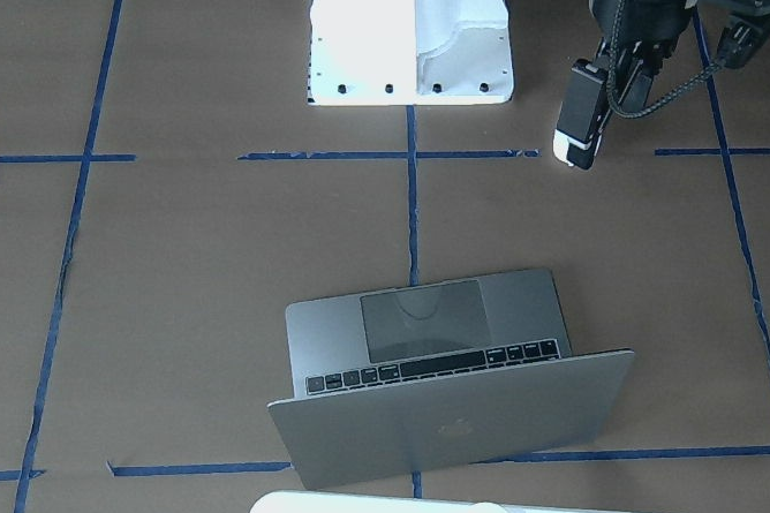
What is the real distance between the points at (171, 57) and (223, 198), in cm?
24.1
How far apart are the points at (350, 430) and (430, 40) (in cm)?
57.9
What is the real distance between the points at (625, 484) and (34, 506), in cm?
60.4
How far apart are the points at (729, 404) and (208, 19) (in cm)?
84.1
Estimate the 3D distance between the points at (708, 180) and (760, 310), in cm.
19.1
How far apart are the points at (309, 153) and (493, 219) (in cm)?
24.8
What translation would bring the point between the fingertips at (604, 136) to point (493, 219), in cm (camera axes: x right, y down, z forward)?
-8.5, 1.7, 29.0
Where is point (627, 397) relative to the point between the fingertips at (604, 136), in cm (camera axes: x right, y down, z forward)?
5.9, 22.9, 20.3
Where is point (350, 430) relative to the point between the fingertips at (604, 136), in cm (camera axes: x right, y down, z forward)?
-21.7, 25.0, 1.3
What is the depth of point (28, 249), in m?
0.920
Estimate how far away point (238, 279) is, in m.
0.917
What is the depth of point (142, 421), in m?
0.843
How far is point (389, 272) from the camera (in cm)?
92.5
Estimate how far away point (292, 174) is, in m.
0.975
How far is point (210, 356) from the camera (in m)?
0.878
